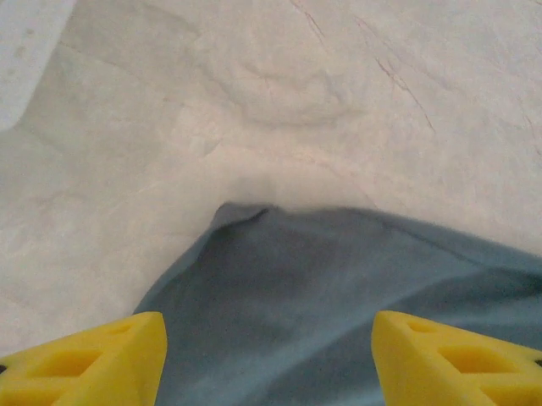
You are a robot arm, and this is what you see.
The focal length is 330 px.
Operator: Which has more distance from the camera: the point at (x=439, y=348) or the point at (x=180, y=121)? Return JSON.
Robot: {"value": "point at (x=180, y=121)"}
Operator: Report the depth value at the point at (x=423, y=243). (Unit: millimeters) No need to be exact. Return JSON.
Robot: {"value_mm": 184}
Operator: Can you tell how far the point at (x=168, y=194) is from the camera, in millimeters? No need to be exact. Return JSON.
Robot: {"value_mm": 176}
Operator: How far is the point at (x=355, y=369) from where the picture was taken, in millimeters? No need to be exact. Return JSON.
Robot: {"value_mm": 183}
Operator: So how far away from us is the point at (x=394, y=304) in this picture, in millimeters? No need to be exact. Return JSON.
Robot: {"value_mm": 183}
